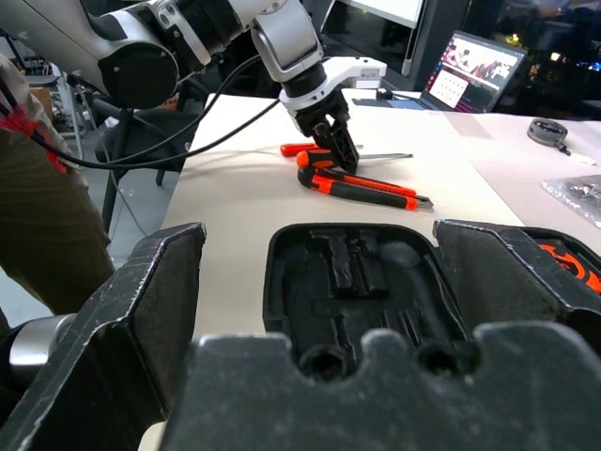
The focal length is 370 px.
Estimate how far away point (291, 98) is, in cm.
38.8
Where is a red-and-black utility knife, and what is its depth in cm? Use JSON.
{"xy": [341, 185], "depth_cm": 40.0}
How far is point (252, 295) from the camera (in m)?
0.29
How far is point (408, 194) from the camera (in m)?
0.40
